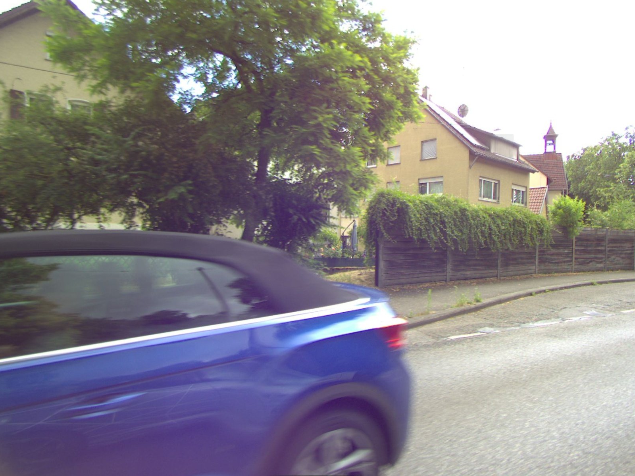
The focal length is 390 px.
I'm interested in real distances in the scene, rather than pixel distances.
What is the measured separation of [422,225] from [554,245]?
9.34 meters

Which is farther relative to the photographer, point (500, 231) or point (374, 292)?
point (500, 231)

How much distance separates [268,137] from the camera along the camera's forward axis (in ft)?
18.6

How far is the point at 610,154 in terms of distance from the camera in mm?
59786

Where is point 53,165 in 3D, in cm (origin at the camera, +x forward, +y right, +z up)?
(652, -439, 116)

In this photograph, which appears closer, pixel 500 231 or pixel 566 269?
pixel 500 231

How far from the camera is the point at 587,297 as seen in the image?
10314 mm

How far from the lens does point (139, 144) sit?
5.75m

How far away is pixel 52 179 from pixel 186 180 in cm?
214

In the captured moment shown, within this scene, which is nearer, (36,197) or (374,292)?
(374,292)

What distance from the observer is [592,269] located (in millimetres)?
17950

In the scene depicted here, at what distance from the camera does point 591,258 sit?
1871 centimetres

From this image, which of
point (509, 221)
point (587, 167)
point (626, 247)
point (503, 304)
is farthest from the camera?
point (587, 167)

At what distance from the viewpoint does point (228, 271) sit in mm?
2120

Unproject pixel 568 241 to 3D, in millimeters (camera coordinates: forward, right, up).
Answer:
(17659, 11348, -171)

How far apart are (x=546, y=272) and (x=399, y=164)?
14887 millimetres

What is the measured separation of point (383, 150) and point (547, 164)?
50.4 meters

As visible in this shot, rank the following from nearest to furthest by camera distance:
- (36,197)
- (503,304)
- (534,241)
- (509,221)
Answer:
1. (36,197)
2. (503,304)
3. (509,221)
4. (534,241)

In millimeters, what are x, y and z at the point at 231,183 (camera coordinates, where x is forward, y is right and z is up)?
(6860, -1498, 925)

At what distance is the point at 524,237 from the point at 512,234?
3.29 feet

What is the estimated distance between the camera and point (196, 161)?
6.05m

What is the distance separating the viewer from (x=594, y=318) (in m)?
7.84

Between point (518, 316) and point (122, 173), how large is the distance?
25.3 ft
